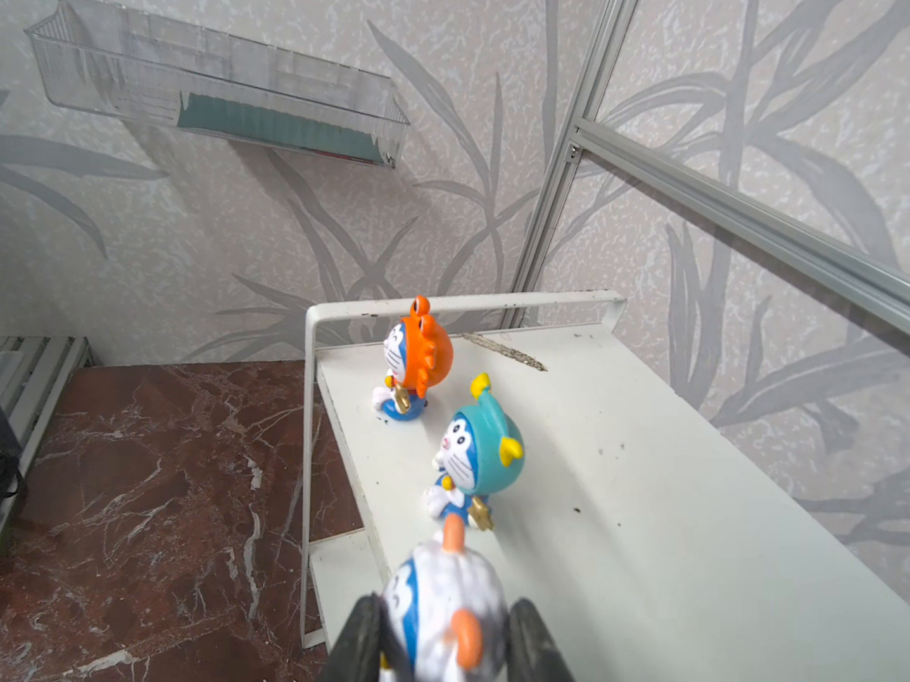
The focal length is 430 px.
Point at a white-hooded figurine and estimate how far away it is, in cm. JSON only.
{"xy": [444, 598], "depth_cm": 8.6}
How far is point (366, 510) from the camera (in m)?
0.156
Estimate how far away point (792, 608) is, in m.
0.160
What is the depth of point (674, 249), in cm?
54.9
